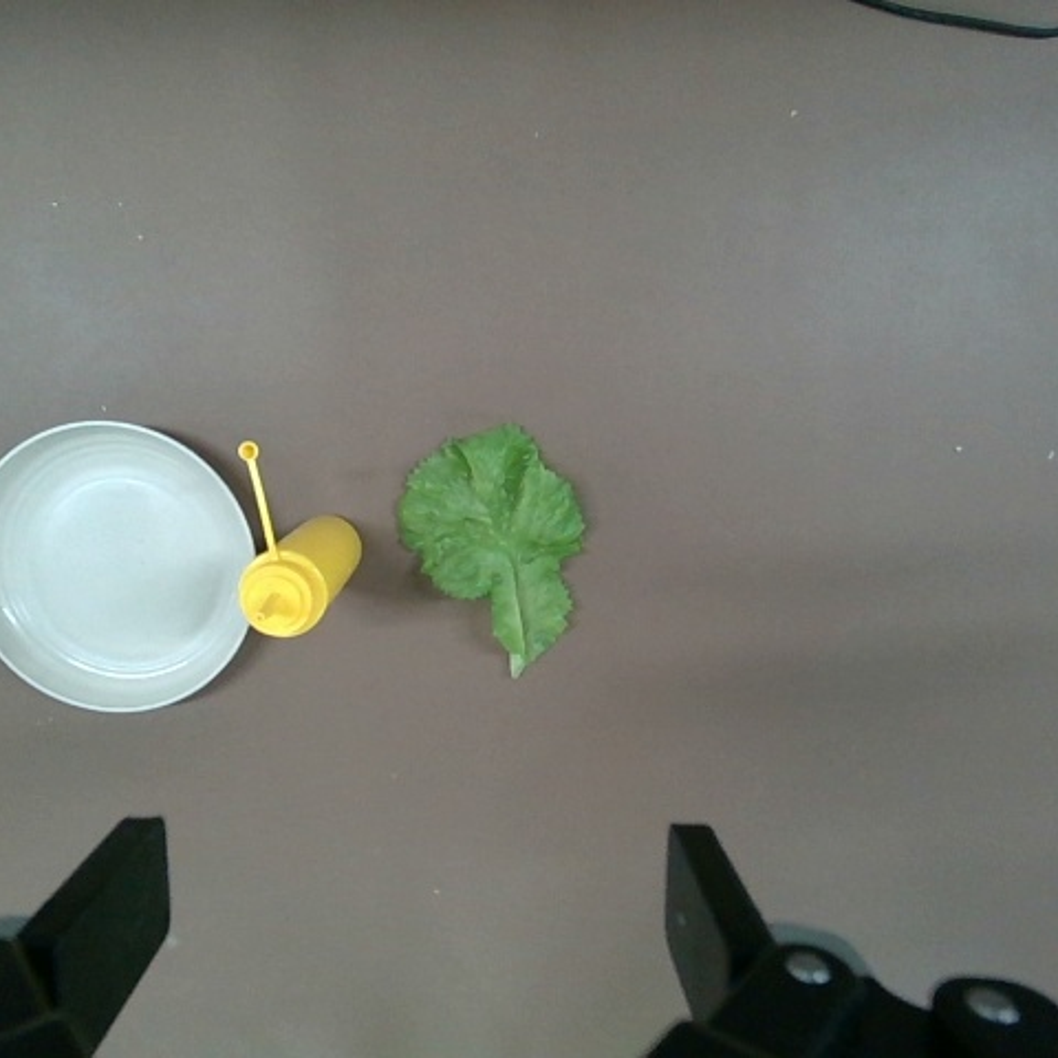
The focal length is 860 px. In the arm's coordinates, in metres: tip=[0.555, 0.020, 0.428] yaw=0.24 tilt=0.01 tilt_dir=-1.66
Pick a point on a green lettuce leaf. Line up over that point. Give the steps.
Green lettuce leaf: pixel (488, 519)
Going straight down, the gripper lands at: (461, 544)
Gap right in the image ≈ 0.018 m
Gap up in the image ≈ 0.017 m
Image right, in the arm's axes = (cos(yaw), sin(yaw)) = (cos(0.24), sin(0.24)) = (0.971, 0.238)
Image up, in the arm's axes = (-sin(yaw), cos(yaw)) = (-0.238, 0.971)
Move = gap right × image right + gap up × image up = 0.018 × (0.971, 0.238) + 0.017 × (-0.238, 0.971) = (0.013, 0.021) m
Target = tip + move = (0.555, 0.020) + (0.013, 0.021) = (0.568, 0.041) m
Length of the move = √(0.013² + 0.021²) = 0.025 m
Already lined up (within 0.02 m)? 0.025 ≥ 0.02, so no
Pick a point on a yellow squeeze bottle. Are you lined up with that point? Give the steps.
Yellow squeeze bottle: pixel (292, 583)
Going straight down, the gripper lands at: (461, 544)
Gap right in the image ≈ -0.085 m
Gap up in the image ≈ 0.000 m
Image right, in the arm's axes = (cos(yaw), sin(yaw)) = (cos(0.24), sin(0.24)) = (0.971, 0.238)
Image up, in the arm's axes = (-sin(yaw), cos(yaw)) = (-0.238, 0.971)
Move = gap right × image right + gap up × image up = -0.085 × (0.971, 0.238) + 0.000 × (-0.238, 0.971) = (-0.083, -0.020) m
Target = tip + move = (0.555, 0.020) + (-0.083, -0.020) = (0.472, 0.000) m
Length of the move = √((-0.083)² + (-0.020)²) = 0.085 m
Lined up (within 0.02 m)? 0.085 ≥ 0.02, so no
